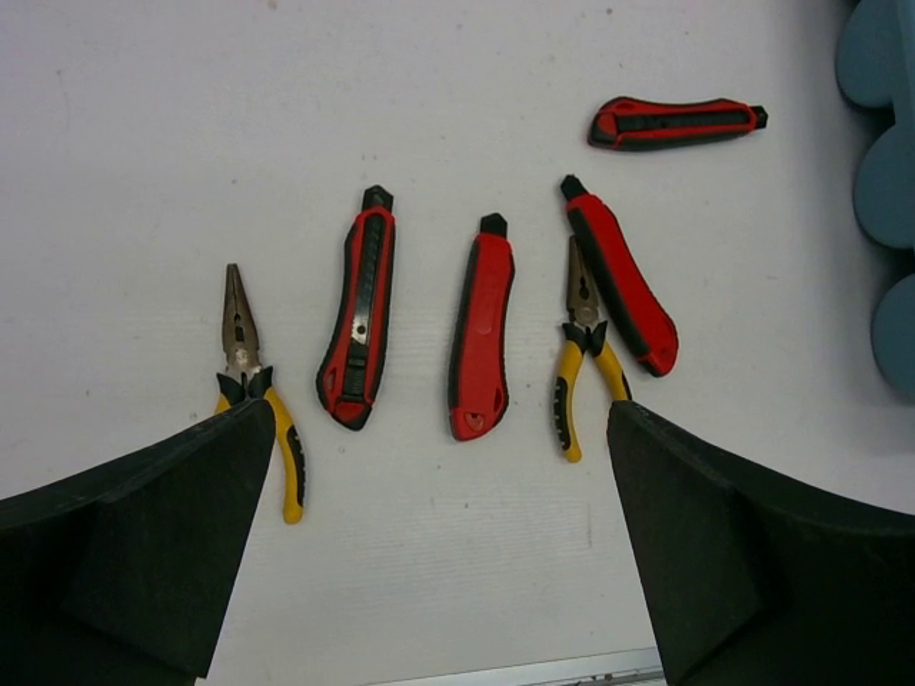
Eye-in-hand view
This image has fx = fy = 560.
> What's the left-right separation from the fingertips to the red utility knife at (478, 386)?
Right by 1.7 cm
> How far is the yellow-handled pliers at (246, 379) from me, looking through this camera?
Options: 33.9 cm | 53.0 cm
33.9 cm
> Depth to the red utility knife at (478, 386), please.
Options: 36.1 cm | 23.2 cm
36.1 cm
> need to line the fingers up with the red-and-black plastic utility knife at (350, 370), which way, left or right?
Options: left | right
left
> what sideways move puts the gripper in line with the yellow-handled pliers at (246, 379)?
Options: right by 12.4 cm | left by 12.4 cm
left by 12.4 cm
